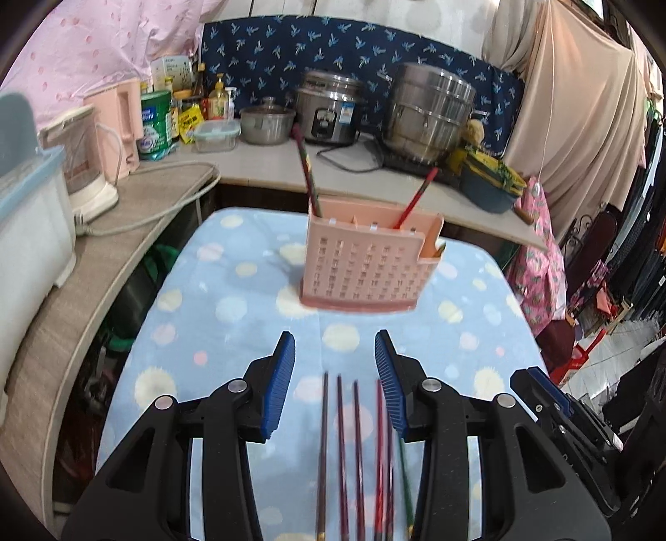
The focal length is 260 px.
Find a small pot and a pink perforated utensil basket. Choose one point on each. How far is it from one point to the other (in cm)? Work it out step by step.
Small pot: pixel (267, 122), depth ≈ 67.7 cm
Pink perforated utensil basket: pixel (361, 265), depth ≈ 31.5 cm
Gap across the image ≈ 50.8 cm
Depth gap = 67.7 − 31.5 = 36.2 cm
Straight-line distance = √(gap across the image² + depth gap²) = √(50.8² + 36.2²) = 62.4 cm
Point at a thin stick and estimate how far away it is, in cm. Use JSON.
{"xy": [357, 408], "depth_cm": 26.9}
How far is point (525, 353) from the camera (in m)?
0.357
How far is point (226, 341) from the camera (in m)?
0.302
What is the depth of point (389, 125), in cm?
72.1
